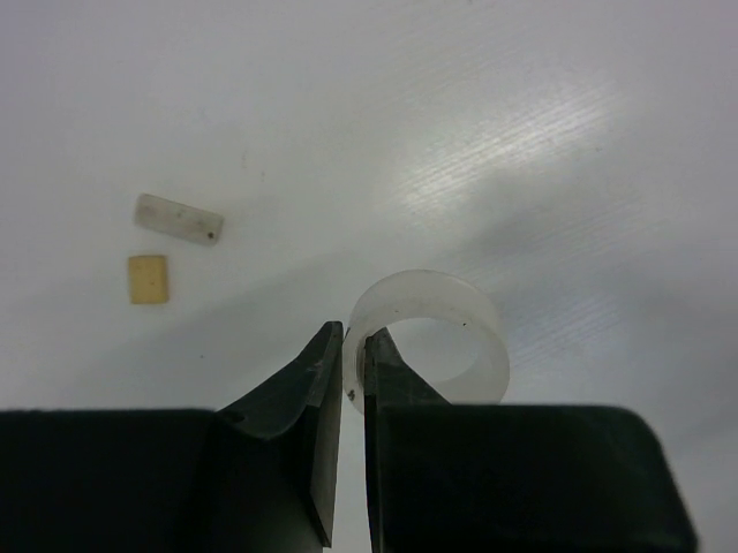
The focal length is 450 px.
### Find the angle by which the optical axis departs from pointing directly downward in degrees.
9 deg.

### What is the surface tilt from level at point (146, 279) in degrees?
1 deg.

